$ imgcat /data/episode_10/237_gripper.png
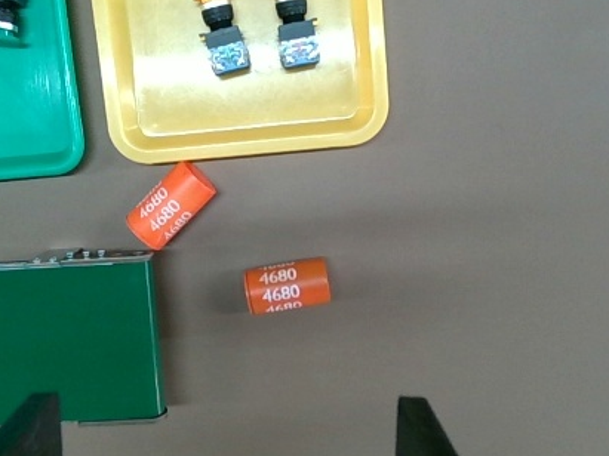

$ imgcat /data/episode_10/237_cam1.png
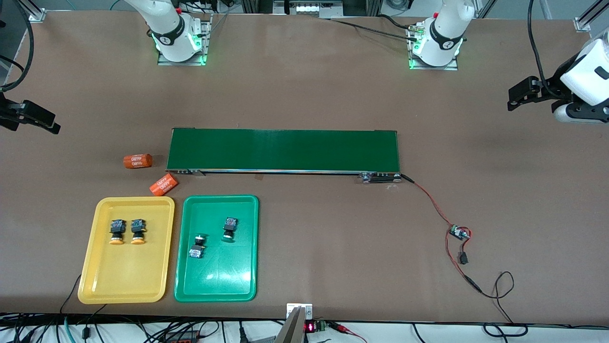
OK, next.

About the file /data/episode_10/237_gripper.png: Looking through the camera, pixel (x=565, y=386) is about 62 cm away.
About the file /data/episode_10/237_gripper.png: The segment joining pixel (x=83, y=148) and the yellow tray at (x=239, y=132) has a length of 15 cm.
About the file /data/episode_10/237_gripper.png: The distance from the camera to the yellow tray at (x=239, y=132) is 56 cm.
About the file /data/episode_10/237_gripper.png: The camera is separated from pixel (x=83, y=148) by 54 cm.
